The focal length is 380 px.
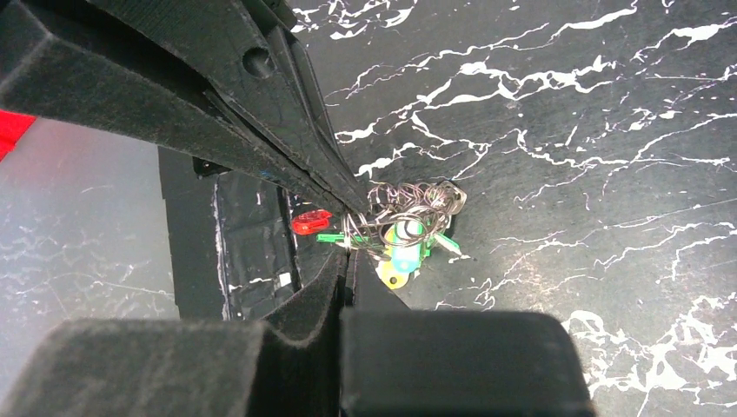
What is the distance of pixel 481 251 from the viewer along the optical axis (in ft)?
0.943

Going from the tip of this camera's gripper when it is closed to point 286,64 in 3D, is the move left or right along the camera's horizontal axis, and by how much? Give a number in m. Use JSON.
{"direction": "left", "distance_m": 0.022}

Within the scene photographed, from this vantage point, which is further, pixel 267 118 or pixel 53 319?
pixel 53 319

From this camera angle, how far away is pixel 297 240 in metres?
0.326

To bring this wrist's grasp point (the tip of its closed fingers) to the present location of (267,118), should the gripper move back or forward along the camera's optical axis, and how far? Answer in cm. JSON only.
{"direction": "back", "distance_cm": 3.4}

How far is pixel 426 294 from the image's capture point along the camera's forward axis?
0.292 metres

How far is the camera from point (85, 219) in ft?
1.301

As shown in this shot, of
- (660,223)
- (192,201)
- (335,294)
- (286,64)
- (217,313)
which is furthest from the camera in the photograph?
(192,201)

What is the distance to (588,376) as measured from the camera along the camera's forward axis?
25.4 centimetres

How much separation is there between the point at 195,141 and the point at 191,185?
283 mm

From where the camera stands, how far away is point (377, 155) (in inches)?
12.77

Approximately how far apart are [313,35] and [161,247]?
25.4cm

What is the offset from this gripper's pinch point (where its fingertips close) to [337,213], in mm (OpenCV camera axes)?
(-5, -17, 8)

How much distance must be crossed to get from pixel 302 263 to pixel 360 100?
154 millimetres

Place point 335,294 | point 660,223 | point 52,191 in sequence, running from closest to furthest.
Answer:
point 335,294, point 660,223, point 52,191

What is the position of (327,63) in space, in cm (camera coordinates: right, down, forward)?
(-4.0, -14.1, 35.5)

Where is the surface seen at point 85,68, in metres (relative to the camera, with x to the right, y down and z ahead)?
(-0.060, -0.031, 0.079)

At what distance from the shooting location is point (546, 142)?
0.954 ft

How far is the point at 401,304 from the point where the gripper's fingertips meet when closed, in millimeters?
61

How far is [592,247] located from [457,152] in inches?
4.77

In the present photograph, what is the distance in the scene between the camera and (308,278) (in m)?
0.319

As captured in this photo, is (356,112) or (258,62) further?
(356,112)

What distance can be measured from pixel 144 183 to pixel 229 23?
0.354 m

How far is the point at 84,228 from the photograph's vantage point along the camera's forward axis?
1.296 ft

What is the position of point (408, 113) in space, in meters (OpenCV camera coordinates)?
(0.034, -0.085, 0.325)

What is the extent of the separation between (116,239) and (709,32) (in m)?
0.544

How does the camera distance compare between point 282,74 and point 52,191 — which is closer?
point 282,74
